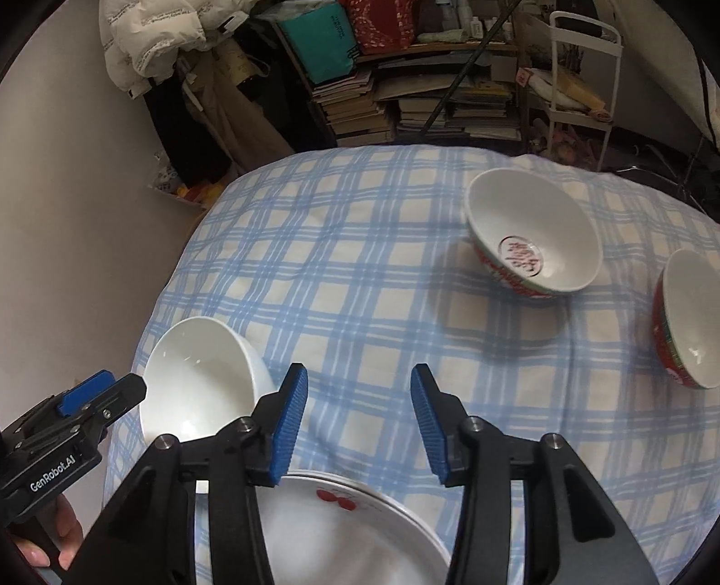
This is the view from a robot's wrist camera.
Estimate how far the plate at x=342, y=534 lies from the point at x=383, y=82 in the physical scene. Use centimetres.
104.6
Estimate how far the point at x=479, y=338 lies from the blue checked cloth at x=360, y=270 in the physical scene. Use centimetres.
11.5
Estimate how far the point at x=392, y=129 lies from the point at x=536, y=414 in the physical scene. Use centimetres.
93.5
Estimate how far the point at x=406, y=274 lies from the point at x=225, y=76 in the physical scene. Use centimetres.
91.2
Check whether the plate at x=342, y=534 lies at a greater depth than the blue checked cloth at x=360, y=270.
no
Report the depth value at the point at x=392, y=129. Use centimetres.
83.4
